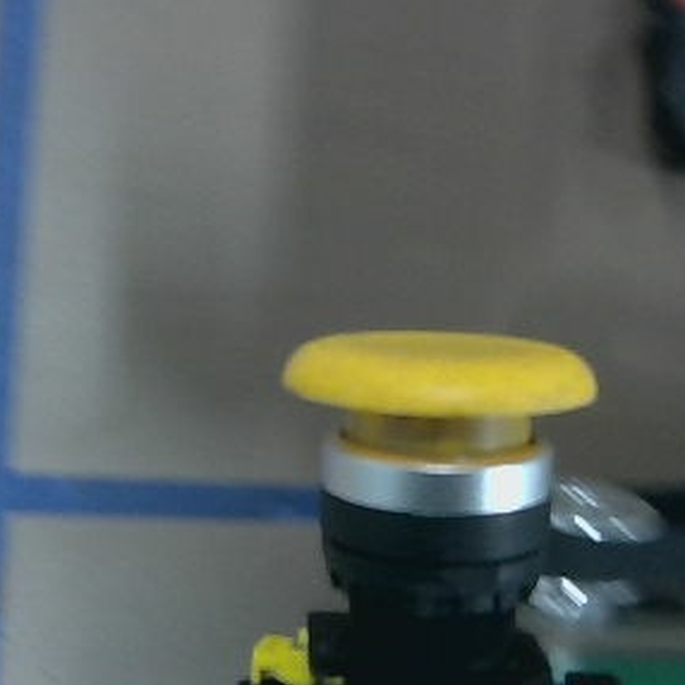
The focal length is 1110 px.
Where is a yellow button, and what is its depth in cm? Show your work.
Pixel: (386, 374)
Edges: (286, 369), (595, 380)
Size in pixels = √((595 - 286)² + (380 - 369)²) = 309 px
Physical size ≈ 3.9 cm
Distance = focal length × physical size / size in pixels = 1110 × 3.9 / 309 = 14.0 cm
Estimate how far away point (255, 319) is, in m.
0.257
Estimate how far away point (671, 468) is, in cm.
28.2
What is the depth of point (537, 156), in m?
0.259
